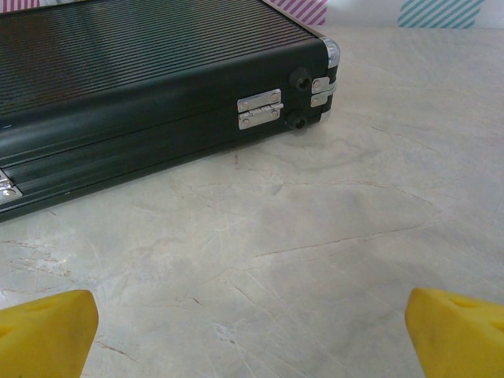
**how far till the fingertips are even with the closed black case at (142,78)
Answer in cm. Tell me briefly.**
Roughly 12.6 centimeters.

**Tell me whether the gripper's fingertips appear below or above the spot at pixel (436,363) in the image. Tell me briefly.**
The gripper's fingertips appear above the spot at pixel (436,363) in the image.

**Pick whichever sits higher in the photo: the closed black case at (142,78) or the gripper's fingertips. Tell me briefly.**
In the photo, the closed black case at (142,78) appears higher than the gripper's fingertips.

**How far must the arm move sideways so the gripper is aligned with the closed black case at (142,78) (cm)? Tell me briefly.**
Should be 6.3 centimeters left.

